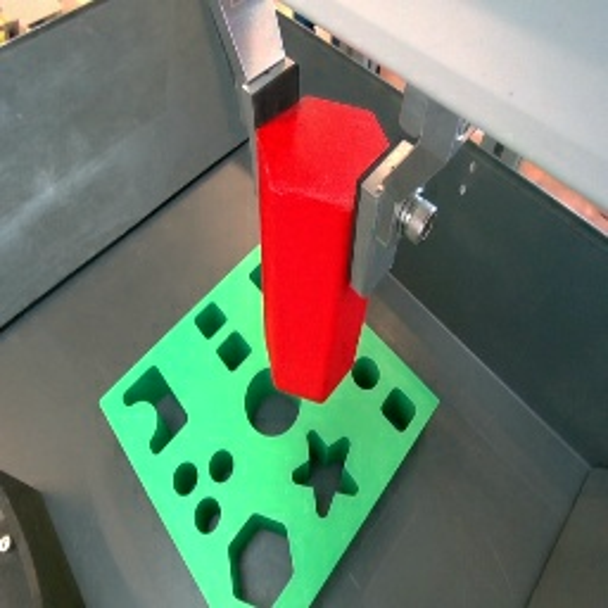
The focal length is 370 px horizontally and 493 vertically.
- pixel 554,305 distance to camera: 326 mm
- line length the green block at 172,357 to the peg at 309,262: 267 mm
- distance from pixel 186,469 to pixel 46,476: 155 mm
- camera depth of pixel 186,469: 327 mm
